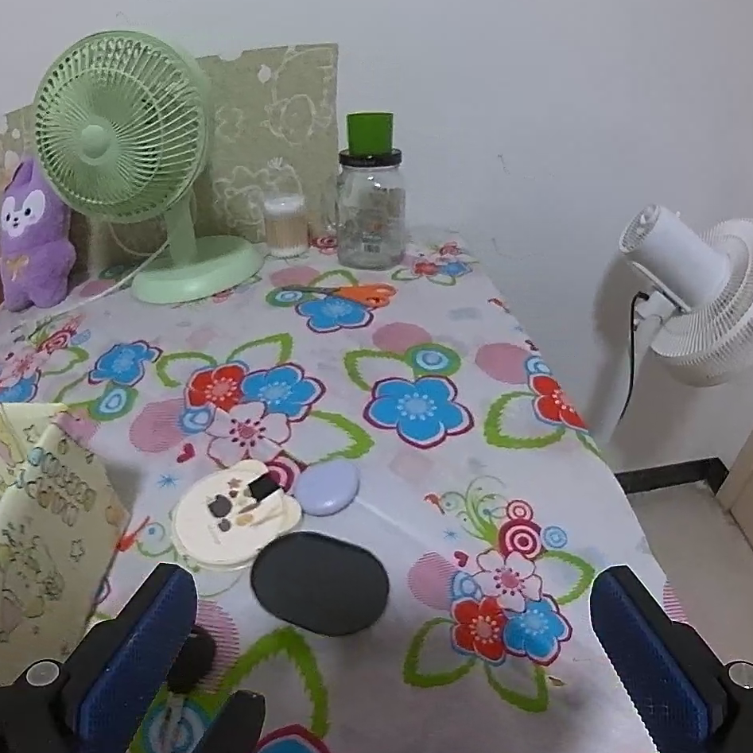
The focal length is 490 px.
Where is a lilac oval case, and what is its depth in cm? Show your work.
Position in the image: (327, 488)
Endpoints: (295, 498), (358, 478)
Span in the image = sqrt((358 - 295)^2 + (498 - 478)^2) = 66 px
Actual span: about 4.1 cm
Depth = focal length * actual span / span in the image = 490 * 4.1 / 66 = 30.4 cm
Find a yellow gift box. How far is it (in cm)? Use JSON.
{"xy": [48, 538], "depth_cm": 19.8}
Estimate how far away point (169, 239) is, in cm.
51.8
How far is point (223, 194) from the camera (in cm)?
60.0
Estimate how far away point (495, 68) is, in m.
0.524
